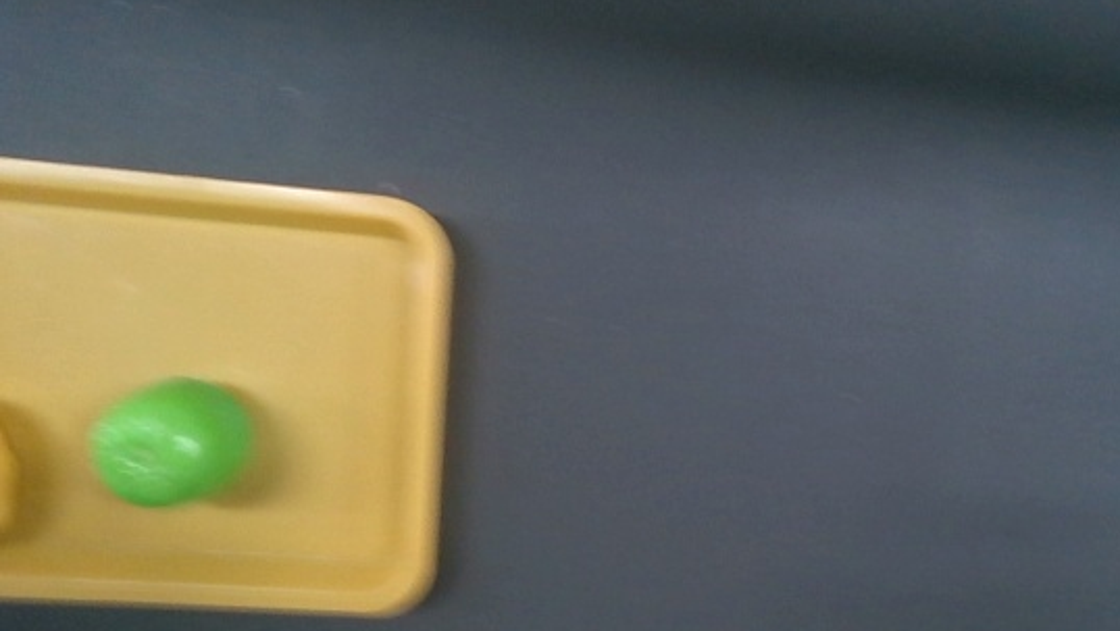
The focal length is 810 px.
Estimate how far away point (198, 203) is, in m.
0.47
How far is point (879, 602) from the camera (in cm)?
58.7
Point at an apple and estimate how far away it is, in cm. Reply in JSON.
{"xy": [173, 442], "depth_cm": 45.1}
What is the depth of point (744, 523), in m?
0.57
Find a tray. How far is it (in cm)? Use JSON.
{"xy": [315, 300], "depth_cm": 51.3}
